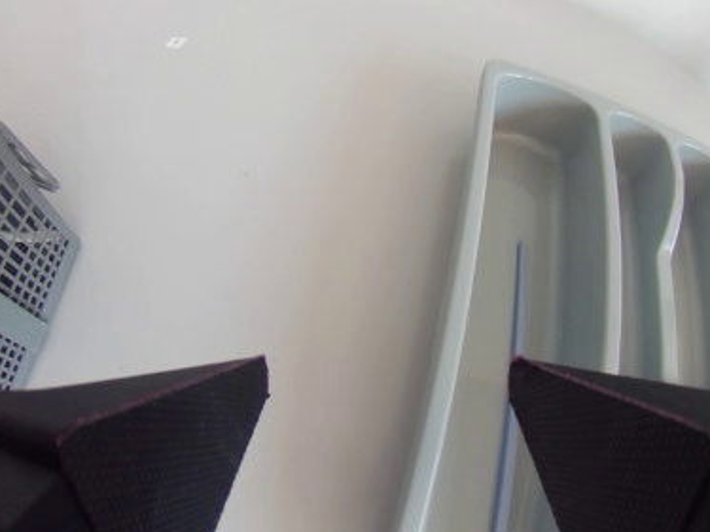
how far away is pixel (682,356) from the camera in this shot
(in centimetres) I'd say 23cm.
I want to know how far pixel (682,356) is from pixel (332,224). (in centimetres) Approximately 25cm.
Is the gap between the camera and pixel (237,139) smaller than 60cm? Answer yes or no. Yes
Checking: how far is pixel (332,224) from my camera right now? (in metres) Its depth is about 0.26m.
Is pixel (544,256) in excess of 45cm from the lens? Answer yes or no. No
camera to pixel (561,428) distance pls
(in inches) Depth: 3in.
